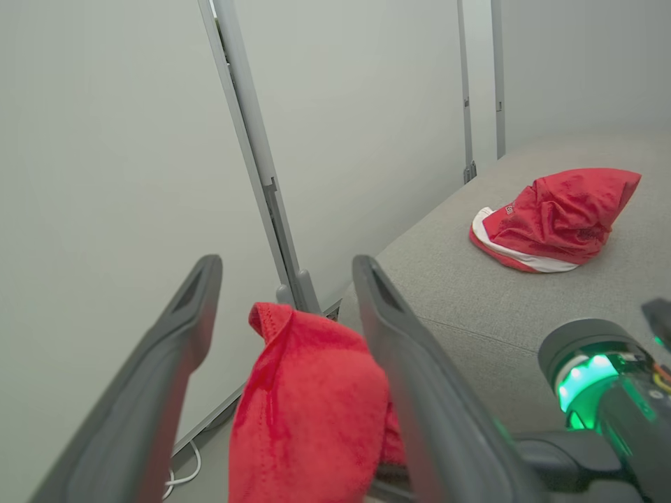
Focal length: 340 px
Please report the distance between the lens and the point at (648, 107). Roughly is fine. Say it as you would aloud. one hundred five centimetres
Please report the distance between the lens and the point at (669, 402). Roughly is fine. Say it as you would aloud. eleven centimetres
Please report the distance between the lens and the point at (612, 128). Roughly is fine. Say it as you would aloud. one hundred fourteen centimetres
Please report the distance between the lens and the point at (122, 387). Roughly is fine. Say it as you would aloud. six centimetres
